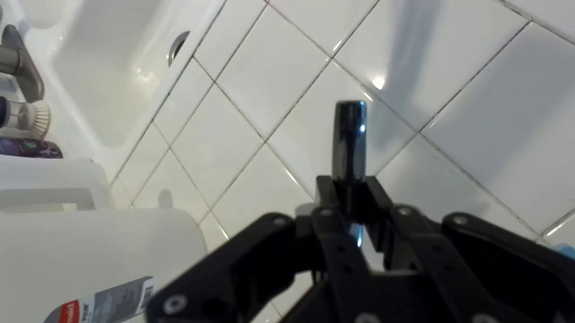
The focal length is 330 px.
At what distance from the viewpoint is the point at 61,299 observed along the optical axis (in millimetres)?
256

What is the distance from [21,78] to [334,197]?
31.56 inches

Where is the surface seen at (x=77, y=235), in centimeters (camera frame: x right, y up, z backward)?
(-18.4, -6.4, -28.7)

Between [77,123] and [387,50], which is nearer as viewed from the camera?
[387,50]

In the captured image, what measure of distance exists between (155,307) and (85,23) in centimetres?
72.8

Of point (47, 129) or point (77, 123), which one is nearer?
point (77, 123)

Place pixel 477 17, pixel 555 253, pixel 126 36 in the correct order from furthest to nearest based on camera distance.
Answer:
pixel 126 36 → pixel 477 17 → pixel 555 253

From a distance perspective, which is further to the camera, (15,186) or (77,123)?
(77,123)

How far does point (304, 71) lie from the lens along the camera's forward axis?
0.337 m

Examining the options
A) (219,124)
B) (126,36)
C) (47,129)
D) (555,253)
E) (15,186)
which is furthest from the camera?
(126,36)

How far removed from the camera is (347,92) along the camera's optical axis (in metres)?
0.312

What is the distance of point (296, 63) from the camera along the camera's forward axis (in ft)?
1.125

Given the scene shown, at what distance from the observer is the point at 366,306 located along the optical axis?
0.240 ft

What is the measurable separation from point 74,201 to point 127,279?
10.3cm

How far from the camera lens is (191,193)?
41.6 cm

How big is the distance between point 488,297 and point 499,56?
238mm

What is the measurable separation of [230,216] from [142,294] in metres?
0.116

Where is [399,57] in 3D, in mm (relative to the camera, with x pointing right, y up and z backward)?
(97, 92, -290)

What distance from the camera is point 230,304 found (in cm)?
8.5

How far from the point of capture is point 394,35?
0.961 feet

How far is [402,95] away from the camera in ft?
0.939

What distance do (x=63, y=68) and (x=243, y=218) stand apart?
53.2cm

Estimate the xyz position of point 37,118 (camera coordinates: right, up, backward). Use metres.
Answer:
(-0.471, 0.083, -0.619)
